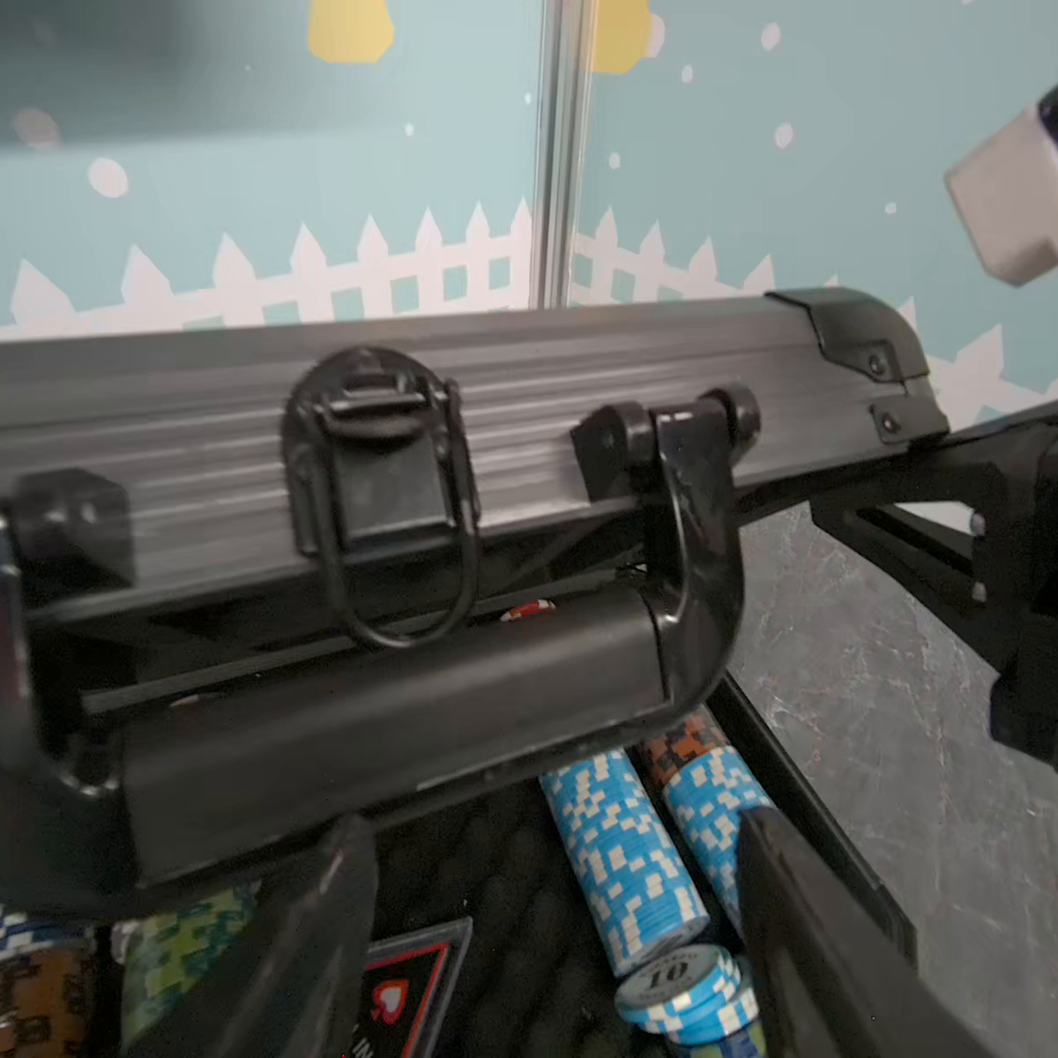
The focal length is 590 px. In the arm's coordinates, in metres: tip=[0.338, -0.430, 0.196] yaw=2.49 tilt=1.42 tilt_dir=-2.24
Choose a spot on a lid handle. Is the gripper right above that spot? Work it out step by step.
Lid handle: pixel (394, 723)
Spot straight below the gripper: below the image
Offset right in the image ≈ -0.026 m
Offset up in the image ≈ 0.011 m
Image right, in the arm's axes = (cos(yaw), sin(yaw)) = (cos(2.49), sin(2.49)) = (-0.795, 0.606)
Image up, in the arm's axes = (-sin(yaw), cos(yaw)) = (-0.606, -0.795)
Move = offset right * image right + offset up * image up = -0.026 * (-0.795, 0.606) + 0.011 * (-0.606, -0.795) = (0.014, -0.025) m
Goal = tip + move = (0.338, -0.430) + (0.014, -0.025) = (0.352, -0.455) m
Length of the move = sqrt(0.014^2 + (-0.025)^2) = 0.029 m
Lined up (within 0.02 m)? 0.029 >= 0.02, so no
